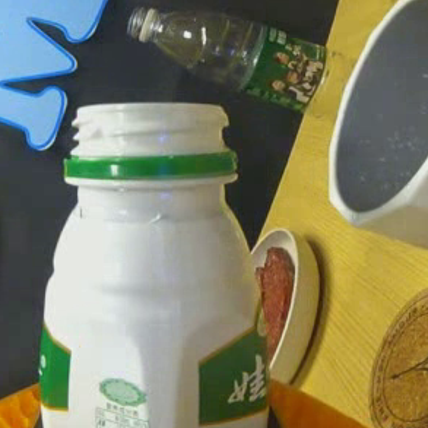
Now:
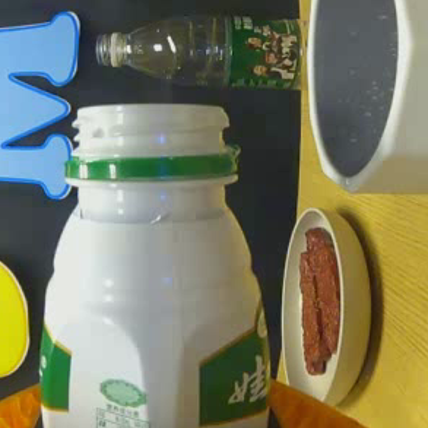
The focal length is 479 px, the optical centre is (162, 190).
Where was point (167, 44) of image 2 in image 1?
[198, 34]
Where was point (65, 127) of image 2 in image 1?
[64, 83]
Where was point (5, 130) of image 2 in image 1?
[6, 70]
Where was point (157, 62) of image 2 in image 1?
[183, 48]
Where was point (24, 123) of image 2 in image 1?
[27, 68]
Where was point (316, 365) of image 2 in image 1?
hidden
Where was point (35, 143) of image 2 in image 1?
[32, 90]
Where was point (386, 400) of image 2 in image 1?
hidden
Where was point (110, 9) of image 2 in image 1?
out of view
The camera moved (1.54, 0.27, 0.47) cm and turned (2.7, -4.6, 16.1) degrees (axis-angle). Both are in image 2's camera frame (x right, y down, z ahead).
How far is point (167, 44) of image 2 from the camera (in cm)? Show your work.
Match in image 1: (198, 34)
Lens distortion: too large to triangulate
Depth ≈ 34.4 cm
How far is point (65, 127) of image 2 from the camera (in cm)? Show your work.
Match in image 1: (64, 83)
Lens distortion: too large to triangulate
Depth ≈ 78.3 cm
